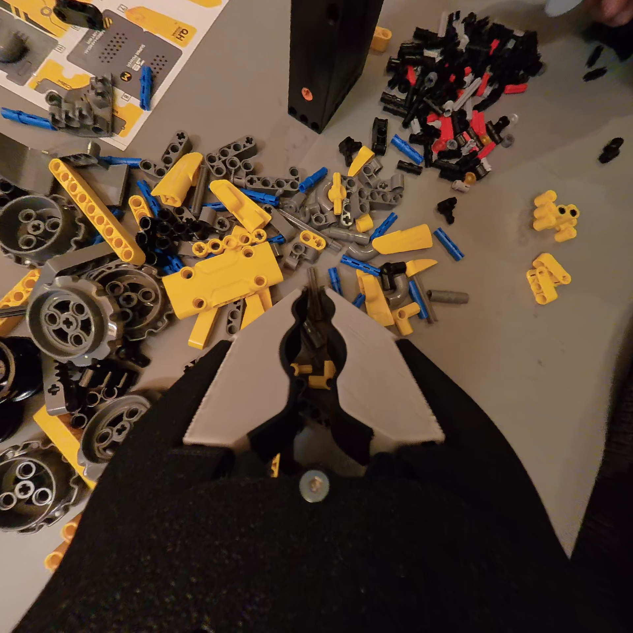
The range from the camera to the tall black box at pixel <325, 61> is 12.6 centimetres.
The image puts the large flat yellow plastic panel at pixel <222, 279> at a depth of 13.5 centimetres.
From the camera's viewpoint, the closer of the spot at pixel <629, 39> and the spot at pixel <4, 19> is the spot at pixel <4, 19>.
